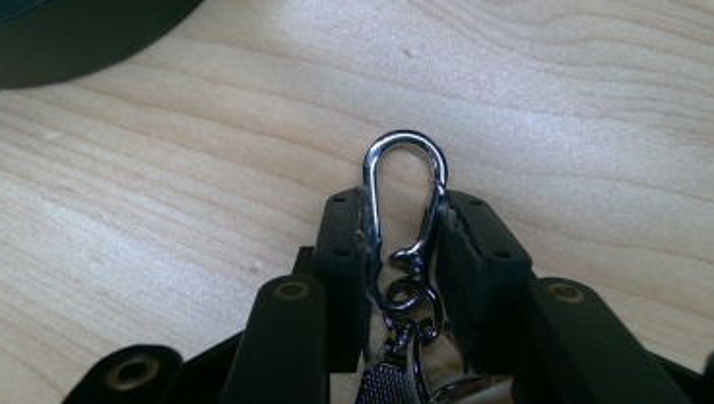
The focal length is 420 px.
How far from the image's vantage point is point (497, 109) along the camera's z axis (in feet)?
0.357

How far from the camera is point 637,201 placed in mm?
107

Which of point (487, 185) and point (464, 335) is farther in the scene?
point (487, 185)

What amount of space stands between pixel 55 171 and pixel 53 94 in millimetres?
20

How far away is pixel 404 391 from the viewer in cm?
8.6

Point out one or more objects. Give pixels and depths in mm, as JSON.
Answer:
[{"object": "silver clip", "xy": [404, 202], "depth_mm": 108}]

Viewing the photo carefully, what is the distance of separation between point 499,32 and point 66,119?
0.116 m

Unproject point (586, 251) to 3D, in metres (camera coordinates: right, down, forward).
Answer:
(0.060, 0.013, 0.107)

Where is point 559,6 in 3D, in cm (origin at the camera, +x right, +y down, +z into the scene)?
(5.3, -5.1, 10.9)

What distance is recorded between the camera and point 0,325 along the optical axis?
0.112m

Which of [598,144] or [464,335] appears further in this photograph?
[598,144]

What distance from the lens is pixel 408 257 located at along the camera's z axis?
0.091 meters

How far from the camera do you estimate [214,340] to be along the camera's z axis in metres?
0.110

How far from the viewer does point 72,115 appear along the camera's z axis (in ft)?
0.370

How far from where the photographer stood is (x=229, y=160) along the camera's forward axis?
0.111 metres

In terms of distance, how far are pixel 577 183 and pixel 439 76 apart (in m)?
0.045

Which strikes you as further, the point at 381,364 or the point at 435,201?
the point at 435,201

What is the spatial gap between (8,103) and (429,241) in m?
0.115
